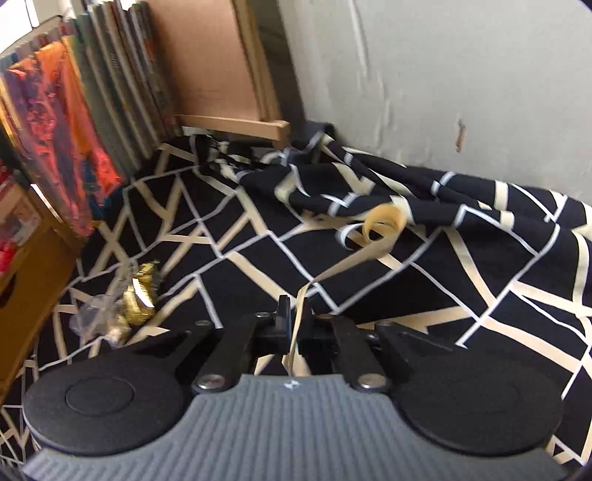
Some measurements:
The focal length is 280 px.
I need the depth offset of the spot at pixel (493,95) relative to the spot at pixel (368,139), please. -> -8.1 centimetres
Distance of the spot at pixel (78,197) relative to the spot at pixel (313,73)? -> 27.7 centimetres
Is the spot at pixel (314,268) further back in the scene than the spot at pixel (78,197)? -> No
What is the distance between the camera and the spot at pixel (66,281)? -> 25.2 centimetres
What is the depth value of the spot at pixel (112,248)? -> 25.4 centimetres
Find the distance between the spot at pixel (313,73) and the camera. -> 21.5 centimetres
